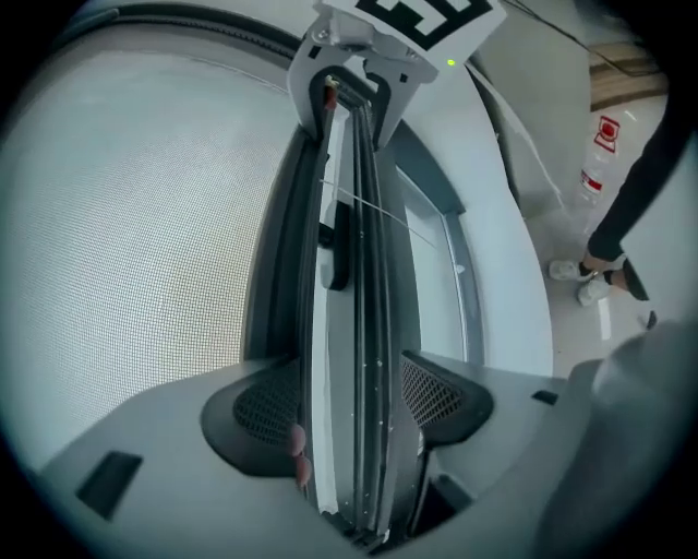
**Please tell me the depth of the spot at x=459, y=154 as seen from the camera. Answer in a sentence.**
From where the picture was taken, the spot at x=459, y=154 is about 0.454 metres away.

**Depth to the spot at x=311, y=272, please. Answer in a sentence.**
As far as I can tell, the spot at x=311, y=272 is 0.106 metres from the camera.

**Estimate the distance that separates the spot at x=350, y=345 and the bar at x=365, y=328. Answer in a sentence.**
The spot at x=350, y=345 and the bar at x=365, y=328 are 0.023 metres apart.

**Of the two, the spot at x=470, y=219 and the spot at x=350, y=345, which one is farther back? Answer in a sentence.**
Seen from the camera, of the spot at x=470, y=219 and the spot at x=350, y=345 the further one is the spot at x=470, y=219.

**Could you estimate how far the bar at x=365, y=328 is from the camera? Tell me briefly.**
The depth of the bar at x=365, y=328 is 0.150 metres.

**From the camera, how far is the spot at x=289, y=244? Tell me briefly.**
The spot at x=289, y=244 is at a depth of 0.106 metres.

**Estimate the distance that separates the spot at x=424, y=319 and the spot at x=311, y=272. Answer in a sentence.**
The distance separating the spot at x=424, y=319 and the spot at x=311, y=272 is roughly 0.444 metres.

